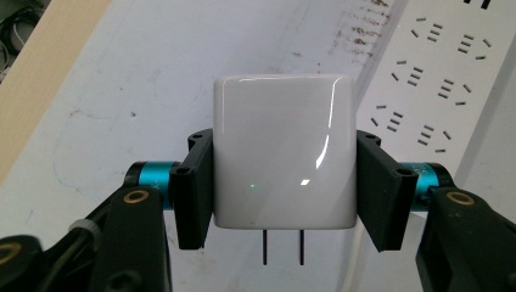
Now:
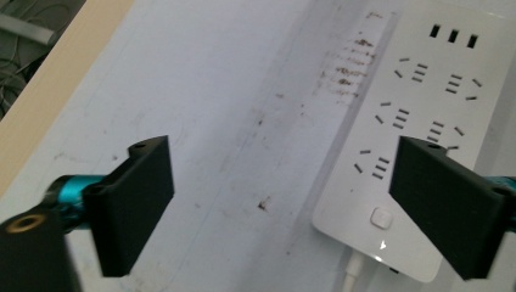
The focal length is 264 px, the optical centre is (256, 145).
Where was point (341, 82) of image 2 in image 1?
[356, 41]
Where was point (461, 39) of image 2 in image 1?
[476, 0]
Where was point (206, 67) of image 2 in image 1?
[222, 24]
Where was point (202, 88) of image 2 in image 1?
[219, 45]
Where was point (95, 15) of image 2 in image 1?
out of view
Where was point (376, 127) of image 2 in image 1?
[392, 84]
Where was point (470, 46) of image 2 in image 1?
[483, 7]
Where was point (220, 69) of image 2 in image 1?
[237, 27]
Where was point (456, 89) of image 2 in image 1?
[468, 49]
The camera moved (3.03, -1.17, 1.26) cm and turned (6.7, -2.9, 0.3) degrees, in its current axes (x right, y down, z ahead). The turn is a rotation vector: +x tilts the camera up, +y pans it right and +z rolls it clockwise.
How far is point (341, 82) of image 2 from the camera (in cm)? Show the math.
In image 1: (356, 41)
Lens distortion: small
Corrected for the turn = (356, 41) rotated by (-6.7, 2.9, -0.3) degrees = (367, 73)
Shift in x = 367 − 341 = 26 px
Pixels from centre = 367 − 256 = 111 px
Depth = (focal length × move right − pixels from centre × move ahead) ÷ shift = (264 × 3.03 − 111 × 1.26) ÷ 26 = (799.92 − 139.86) ÷ 26 = 660.06 ÷ 26 = 25.4 cm
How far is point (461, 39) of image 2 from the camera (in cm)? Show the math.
In image 1: (476, 0)
Lens distortion: small
Corrected for the turn = (476, 0) rotated by (-6.7, 2.9, -0.3) degrees = (486, 32)
Shift in x = 486 − 461 = 25 px
Pixels from centre = 486 − 256 = 230 px
Depth = (focal length × move right − pixels from centre × move ahead) ÷ shift = (264 × 3.03 − 230 × 1.26) ÷ 25 = (799.92 − 289.8) ÷ 25 = 510.12 ÷ 25 = 20.4 cm
